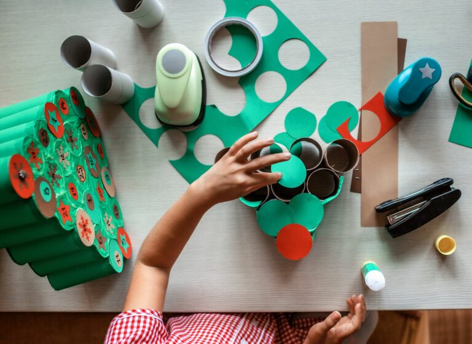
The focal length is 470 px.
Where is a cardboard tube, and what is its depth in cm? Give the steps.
Location: (89, 269)
Opposite edges: (51, 285), (122, 256)
Size in the image = √((122 − 51)² + (285 − 256)²) = 77 px
True size ≈ 10.3 cm
Distance from the camera = focal length × true size ÷ size in the image = 470 × 10.3 ÷ 77 = 62.9 cm
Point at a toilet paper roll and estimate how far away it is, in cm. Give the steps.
Location: (85, 53)
Opposite edges: (61, 48), (115, 60)
Size in the image = √((115 − 61)² + (60 − 48)²) = 55 px
True size ≈ 7.7 cm
Distance from the camera = focal length × true size ÷ size in the image = 470 × 7.7 ÷ 55 = 65.8 cm
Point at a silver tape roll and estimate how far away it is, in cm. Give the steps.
Location: (227, 24)
Opposite edges: (229, 16), (237, 77)
Size in the image = √((237 − 229)² + (77 − 16)²) = 62 px
True size ≈ 8.7 cm
Distance from the camera = focal length × true size ÷ size in the image = 470 × 8.7 ÷ 62 = 66.0 cm
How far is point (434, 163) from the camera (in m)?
0.67
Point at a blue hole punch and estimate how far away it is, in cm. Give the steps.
Location: (412, 87)
Opposite edges: (389, 112), (436, 60)
Size in the image = √((436 − 389)² + (112 − 60)²) = 70 px
True size ≈ 9.3 cm
Distance from the camera = focal length × true size ÷ size in the image = 470 × 9.3 ÷ 70 = 62.4 cm
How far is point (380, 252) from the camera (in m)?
0.66
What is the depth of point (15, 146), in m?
0.50
